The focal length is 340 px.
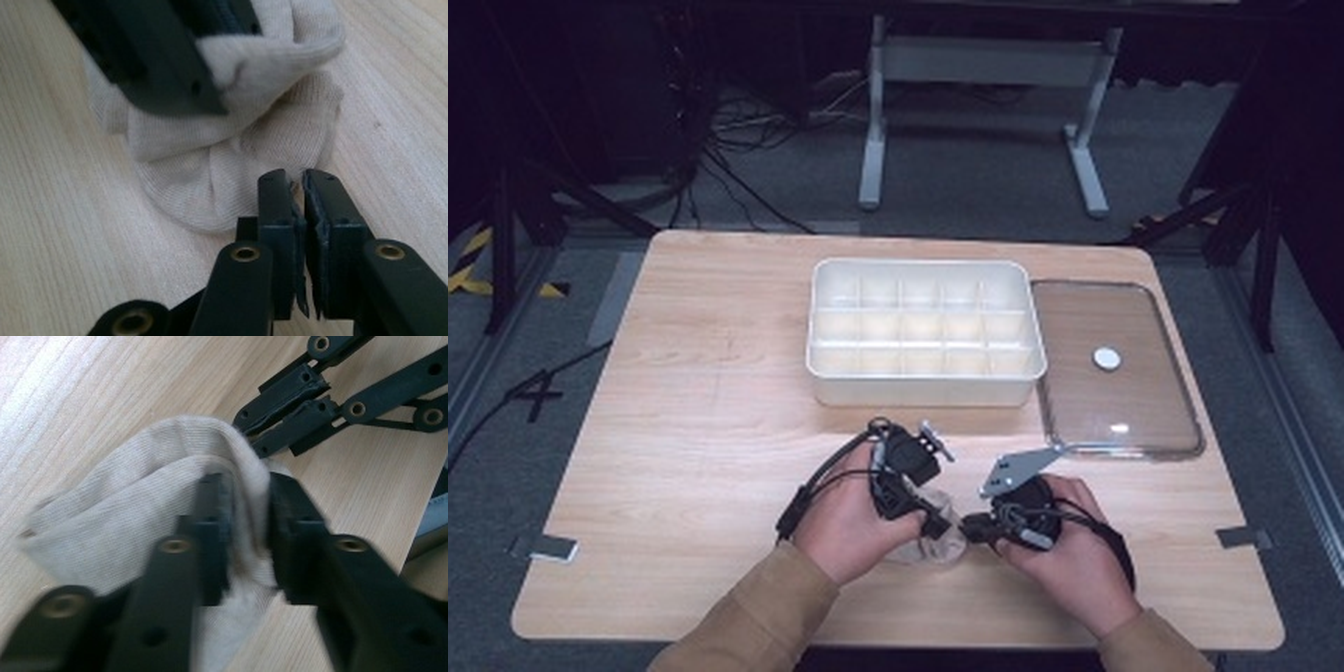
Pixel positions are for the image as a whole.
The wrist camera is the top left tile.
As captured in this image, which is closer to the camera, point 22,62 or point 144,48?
point 144,48

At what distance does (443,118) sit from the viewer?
0.372ft

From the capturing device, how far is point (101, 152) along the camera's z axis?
0.14m

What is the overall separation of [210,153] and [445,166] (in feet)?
0.26

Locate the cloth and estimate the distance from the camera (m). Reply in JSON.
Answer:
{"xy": [248, 166], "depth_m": 0.105}

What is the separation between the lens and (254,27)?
8.8 centimetres

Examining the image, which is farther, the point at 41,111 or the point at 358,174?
the point at 41,111

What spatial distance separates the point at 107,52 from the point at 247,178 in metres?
0.05

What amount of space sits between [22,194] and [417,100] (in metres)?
0.15

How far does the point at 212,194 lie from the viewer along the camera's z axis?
10.7cm

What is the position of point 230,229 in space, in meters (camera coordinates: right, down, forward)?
(0.002, 0.018, 0.103)

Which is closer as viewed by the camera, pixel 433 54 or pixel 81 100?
pixel 433 54

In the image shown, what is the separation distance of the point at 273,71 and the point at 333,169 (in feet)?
0.16

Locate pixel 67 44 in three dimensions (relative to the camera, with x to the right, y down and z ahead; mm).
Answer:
(-67, -54, 159)

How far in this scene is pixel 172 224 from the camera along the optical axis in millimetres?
122

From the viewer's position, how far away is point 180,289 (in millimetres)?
114

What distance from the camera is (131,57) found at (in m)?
0.08

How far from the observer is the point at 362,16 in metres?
0.13
